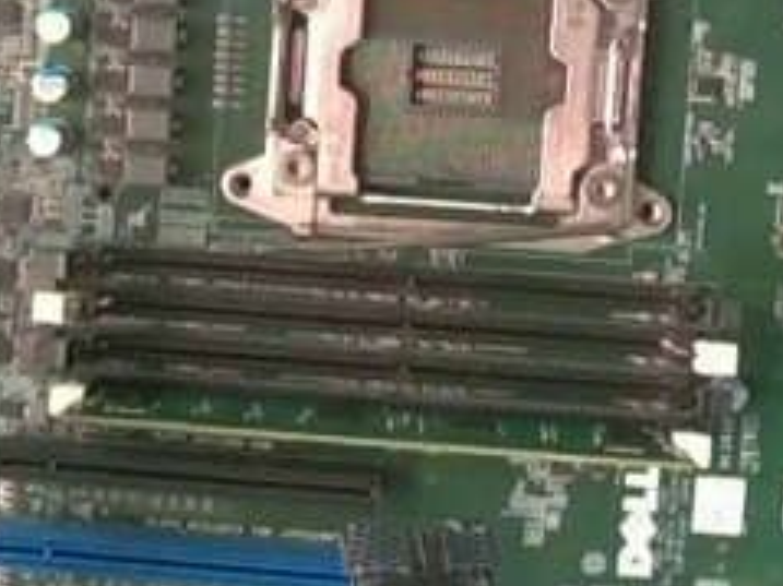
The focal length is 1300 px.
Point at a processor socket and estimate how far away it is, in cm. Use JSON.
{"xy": [457, 50], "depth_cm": 29.6}
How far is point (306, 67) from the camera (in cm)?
29.7
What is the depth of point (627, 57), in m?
0.29
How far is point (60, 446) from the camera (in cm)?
30.0
